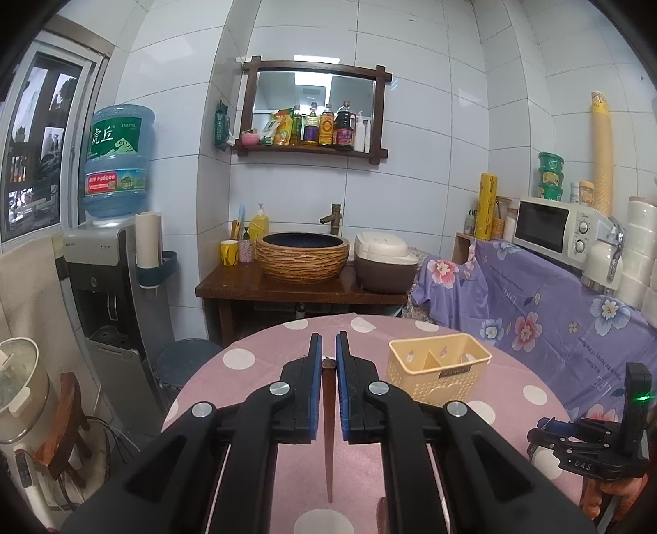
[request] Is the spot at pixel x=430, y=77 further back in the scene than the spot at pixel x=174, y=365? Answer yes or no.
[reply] yes
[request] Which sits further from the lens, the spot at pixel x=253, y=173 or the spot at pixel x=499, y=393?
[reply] spot at pixel x=253, y=173
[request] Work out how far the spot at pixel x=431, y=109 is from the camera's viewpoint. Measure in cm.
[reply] 110.2
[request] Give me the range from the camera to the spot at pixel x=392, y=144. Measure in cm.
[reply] 116.0
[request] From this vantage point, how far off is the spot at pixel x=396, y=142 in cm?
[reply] 115.8
